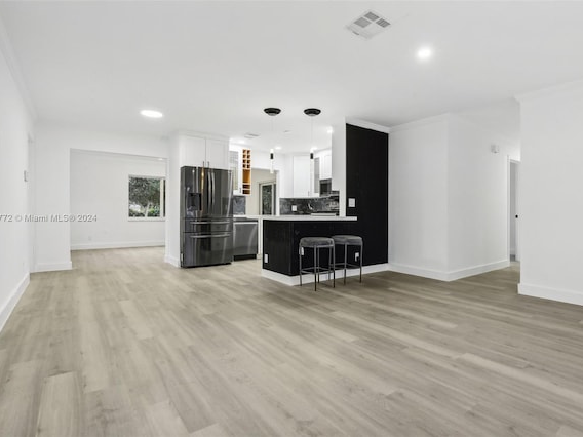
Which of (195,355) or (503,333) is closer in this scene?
(195,355)

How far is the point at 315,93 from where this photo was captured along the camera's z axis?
4.00 m

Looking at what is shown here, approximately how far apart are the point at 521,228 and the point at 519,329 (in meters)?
1.75

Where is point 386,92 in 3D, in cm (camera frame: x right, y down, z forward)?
(118, -156, 397)

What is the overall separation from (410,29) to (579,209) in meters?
2.84

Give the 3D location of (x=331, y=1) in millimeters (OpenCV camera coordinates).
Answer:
(280, -1534, 2262)

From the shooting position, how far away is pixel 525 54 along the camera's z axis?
297 centimetres

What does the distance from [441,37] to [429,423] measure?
9.27 ft

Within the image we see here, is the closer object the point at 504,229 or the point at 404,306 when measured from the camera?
the point at 404,306

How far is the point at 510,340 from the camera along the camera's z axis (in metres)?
2.56

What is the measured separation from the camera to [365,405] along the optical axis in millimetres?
1678

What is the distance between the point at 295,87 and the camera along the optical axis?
3.81 m

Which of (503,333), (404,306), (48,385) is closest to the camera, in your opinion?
(48,385)

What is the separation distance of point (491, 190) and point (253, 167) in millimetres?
4985

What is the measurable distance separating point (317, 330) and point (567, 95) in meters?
3.86

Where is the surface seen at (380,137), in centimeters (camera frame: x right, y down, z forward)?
(154, -140, 556)

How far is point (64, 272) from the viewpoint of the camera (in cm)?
545

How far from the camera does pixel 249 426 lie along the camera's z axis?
1511 mm

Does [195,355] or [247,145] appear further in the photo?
[247,145]

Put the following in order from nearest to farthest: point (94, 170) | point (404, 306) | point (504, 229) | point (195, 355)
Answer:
point (195, 355) → point (404, 306) → point (504, 229) → point (94, 170)

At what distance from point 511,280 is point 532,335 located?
2501mm

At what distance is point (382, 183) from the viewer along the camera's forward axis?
18.4 ft

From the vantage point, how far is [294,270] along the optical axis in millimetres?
4586
